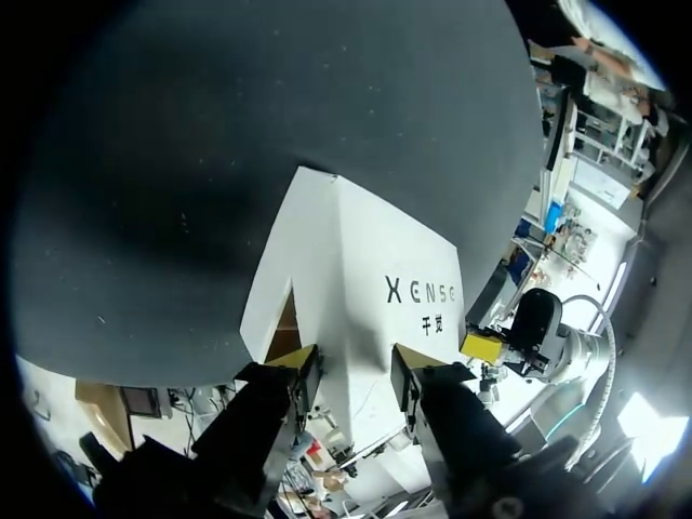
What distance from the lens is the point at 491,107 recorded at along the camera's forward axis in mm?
216

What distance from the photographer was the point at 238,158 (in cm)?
10.7

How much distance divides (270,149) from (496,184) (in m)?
0.38

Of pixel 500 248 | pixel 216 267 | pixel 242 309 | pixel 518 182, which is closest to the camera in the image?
pixel 216 267

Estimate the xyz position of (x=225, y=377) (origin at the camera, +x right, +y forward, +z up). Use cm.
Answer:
(-13.4, 18.5, -11.3)

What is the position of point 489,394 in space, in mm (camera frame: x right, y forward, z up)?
(824, 1076, -785)

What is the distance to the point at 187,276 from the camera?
0.12m

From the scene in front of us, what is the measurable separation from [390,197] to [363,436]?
186mm

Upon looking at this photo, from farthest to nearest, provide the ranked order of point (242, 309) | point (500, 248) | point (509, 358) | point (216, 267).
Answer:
1. point (500, 248)
2. point (509, 358)
3. point (242, 309)
4. point (216, 267)

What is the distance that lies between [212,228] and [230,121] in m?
0.07

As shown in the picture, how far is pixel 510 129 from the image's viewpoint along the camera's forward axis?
27.6 cm

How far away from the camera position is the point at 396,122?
0.16m

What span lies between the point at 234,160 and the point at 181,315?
0.12m

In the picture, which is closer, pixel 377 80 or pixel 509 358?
pixel 377 80

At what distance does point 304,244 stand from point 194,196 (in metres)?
0.07

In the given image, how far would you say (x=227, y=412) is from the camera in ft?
0.18

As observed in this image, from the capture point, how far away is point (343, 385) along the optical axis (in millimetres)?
102

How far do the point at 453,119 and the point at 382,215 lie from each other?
0.544ft

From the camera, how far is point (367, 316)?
4.47 inches

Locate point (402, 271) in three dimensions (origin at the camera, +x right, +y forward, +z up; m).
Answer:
(0.029, 0.140, -0.003)

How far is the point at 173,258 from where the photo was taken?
0.358 ft

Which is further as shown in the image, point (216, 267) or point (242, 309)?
point (242, 309)

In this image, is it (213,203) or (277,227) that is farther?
(277,227)
